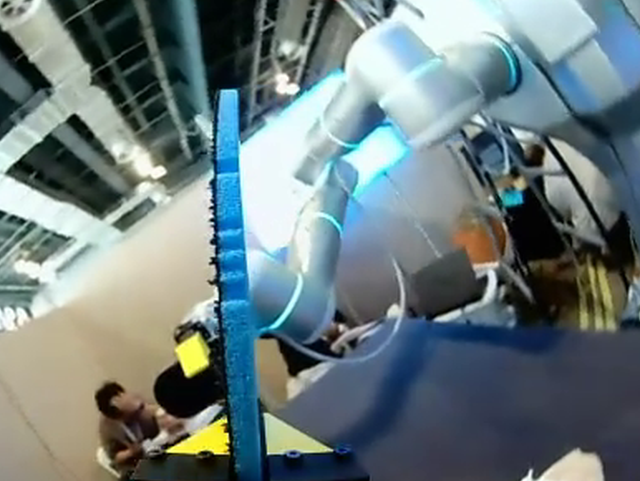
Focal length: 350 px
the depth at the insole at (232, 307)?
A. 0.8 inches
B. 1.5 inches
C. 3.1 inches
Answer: C. 3.1 inches
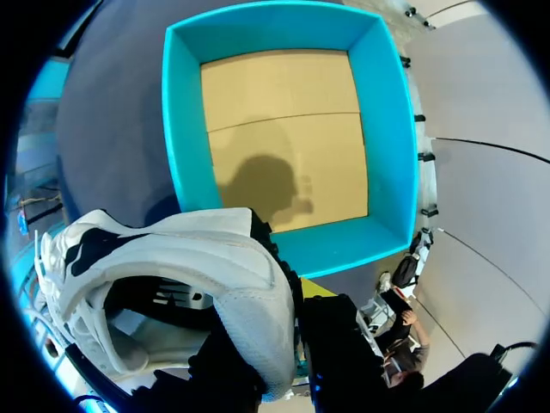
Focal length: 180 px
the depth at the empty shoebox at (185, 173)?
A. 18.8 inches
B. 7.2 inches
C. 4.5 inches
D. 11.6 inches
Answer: B. 7.2 inches
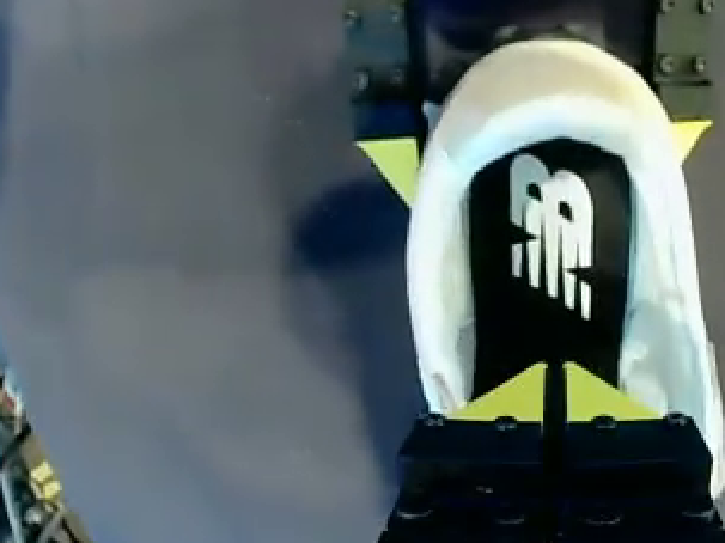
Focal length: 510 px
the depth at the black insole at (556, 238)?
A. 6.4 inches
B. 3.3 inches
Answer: A. 6.4 inches
